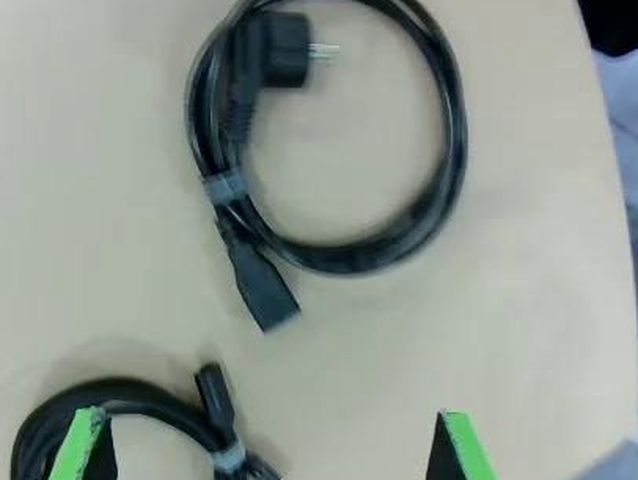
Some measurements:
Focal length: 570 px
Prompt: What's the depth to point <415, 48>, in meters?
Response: 0.297 m

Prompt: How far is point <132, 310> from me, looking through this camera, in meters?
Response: 0.274 m

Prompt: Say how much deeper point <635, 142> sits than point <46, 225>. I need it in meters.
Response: 1.209 m

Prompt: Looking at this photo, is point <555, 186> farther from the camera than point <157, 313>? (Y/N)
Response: Y

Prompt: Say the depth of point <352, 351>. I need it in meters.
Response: 0.313 m

